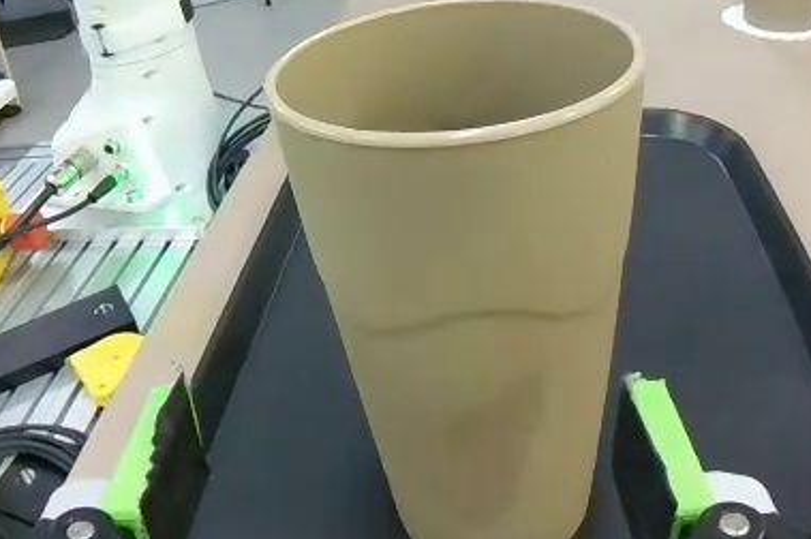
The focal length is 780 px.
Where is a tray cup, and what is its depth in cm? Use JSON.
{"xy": [461, 133], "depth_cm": 13.8}
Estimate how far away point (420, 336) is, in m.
0.168
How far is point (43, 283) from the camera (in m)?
0.662
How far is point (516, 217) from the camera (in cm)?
14.6
